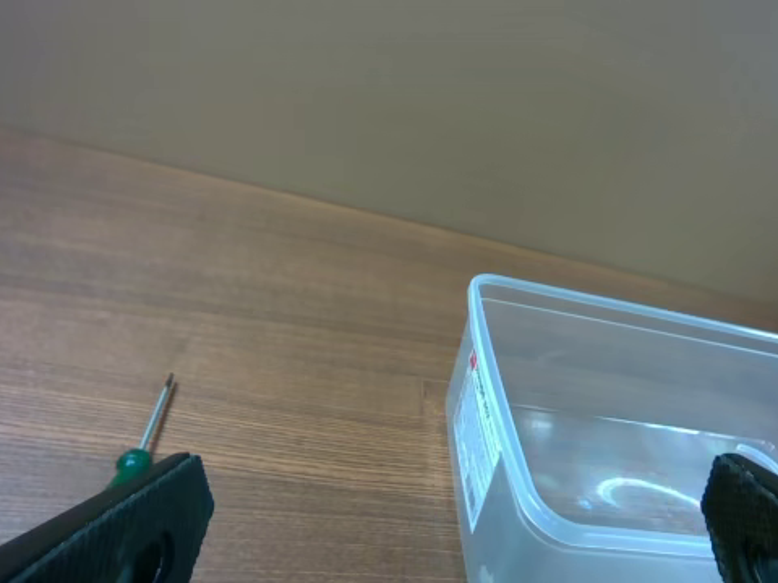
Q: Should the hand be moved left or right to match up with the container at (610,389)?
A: Right
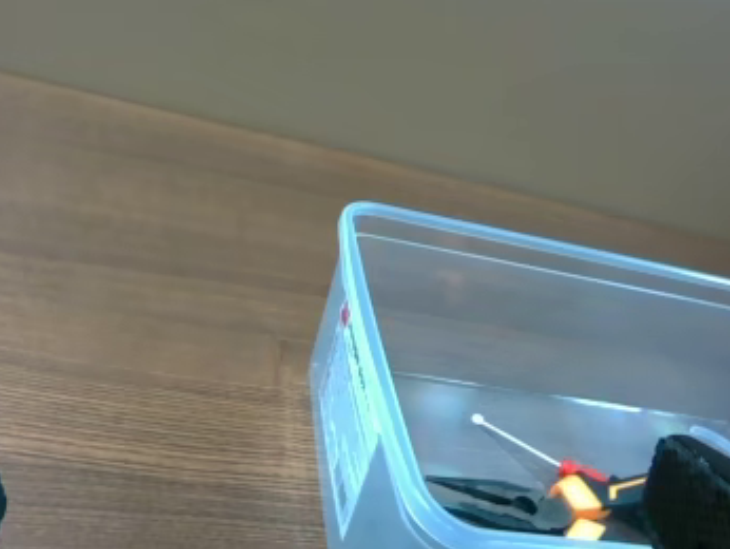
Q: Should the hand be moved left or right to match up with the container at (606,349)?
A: Right
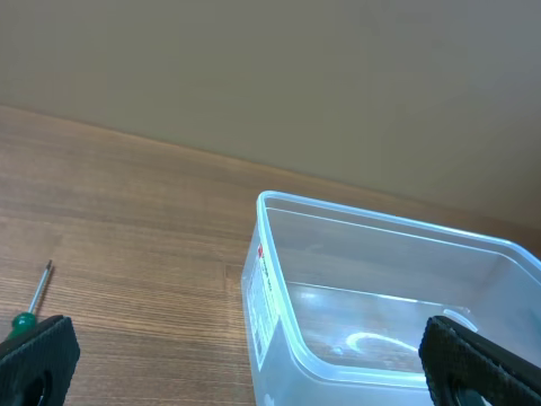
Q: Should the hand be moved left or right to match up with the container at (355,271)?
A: Right
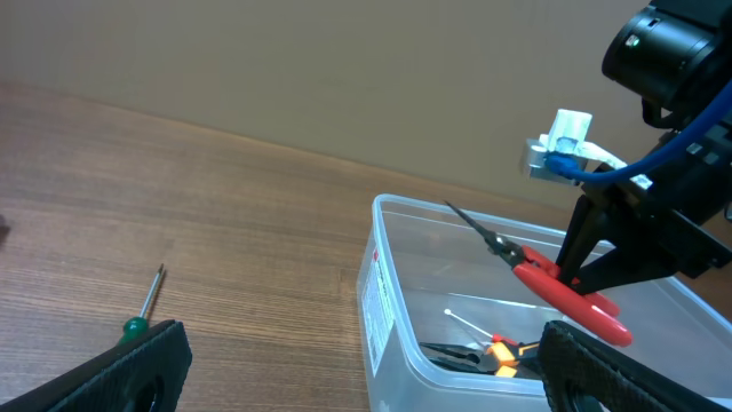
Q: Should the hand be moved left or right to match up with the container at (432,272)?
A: Right
